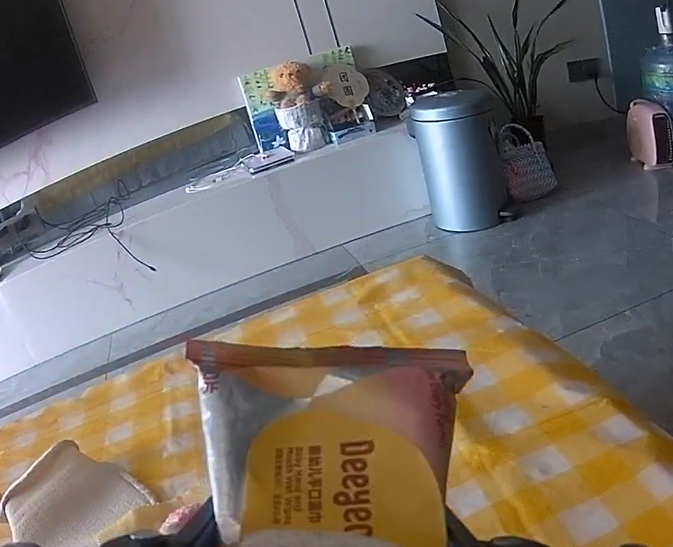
In this image, the depth of the wipes packet at (338, 465) is roughly 0.10 meters.
The camera is separated from pixel (29, 114) by 1.60 meters.
The camera sees pixel (465, 150) at a depth of 1.64 meters.
